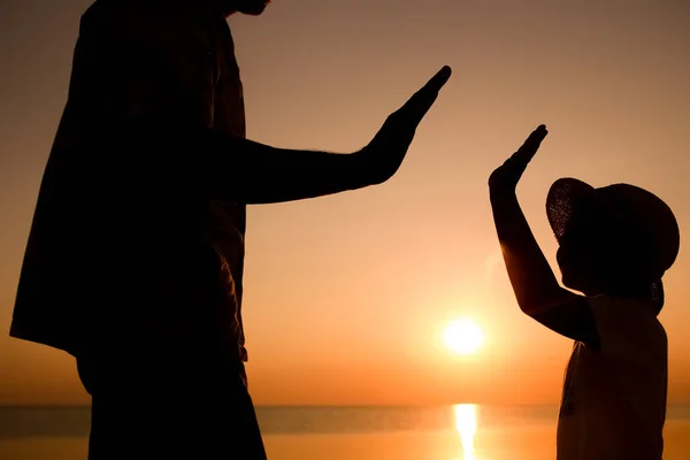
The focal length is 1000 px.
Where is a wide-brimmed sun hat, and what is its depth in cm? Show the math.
Pixel: (627, 221)
Edge pixels: (553, 183), (677, 253)
Size in the image = √((677 - 553)² + (253 - 183)²) = 142 px
Physical size ≈ 24.0 cm
Distance from the camera = focal length · physical size / size in the image = 1000 · 24.0 / 142 = 169.0 cm
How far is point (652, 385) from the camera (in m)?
1.58
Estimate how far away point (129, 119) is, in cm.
109.6
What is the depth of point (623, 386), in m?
1.57
